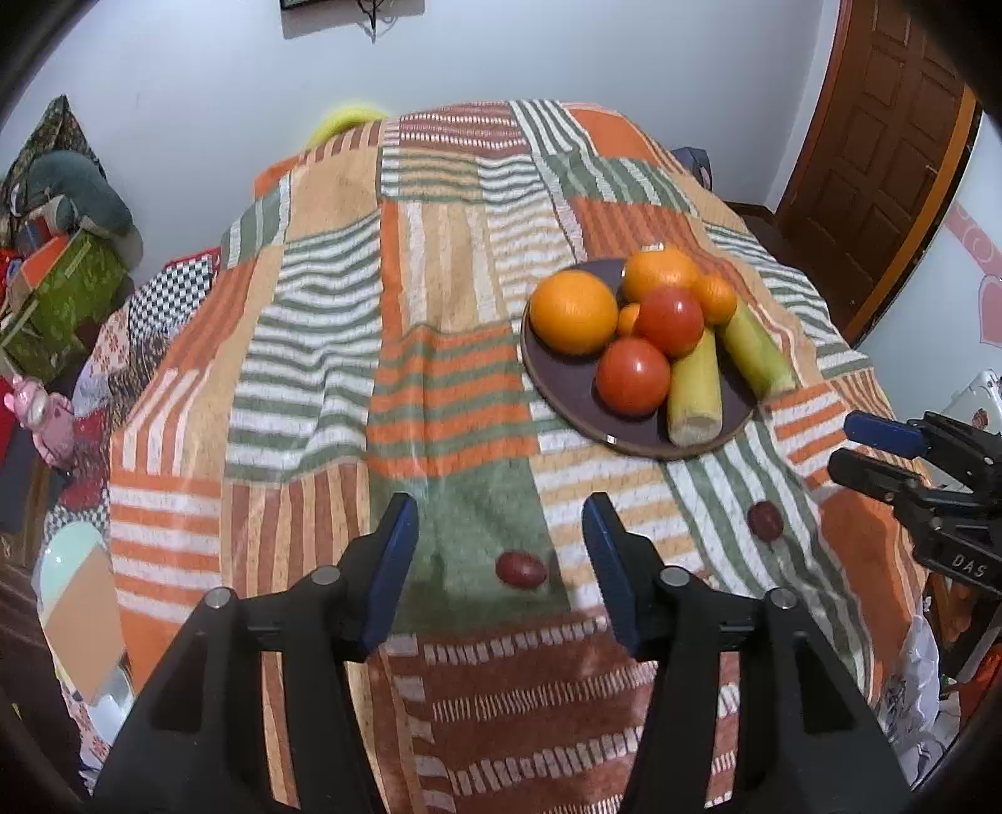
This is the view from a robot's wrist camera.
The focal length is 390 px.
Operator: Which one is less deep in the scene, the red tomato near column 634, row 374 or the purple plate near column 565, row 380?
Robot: The red tomato is the nearer one.
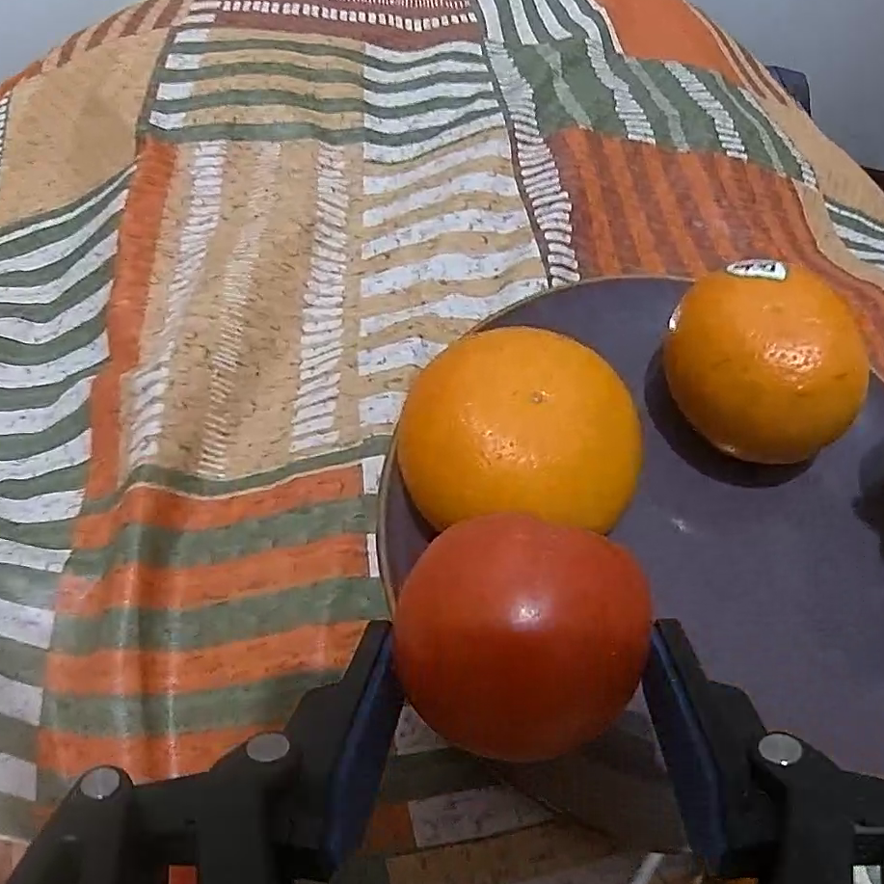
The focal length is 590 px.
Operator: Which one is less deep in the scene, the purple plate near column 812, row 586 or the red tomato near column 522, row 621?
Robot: The red tomato is the nearer one.
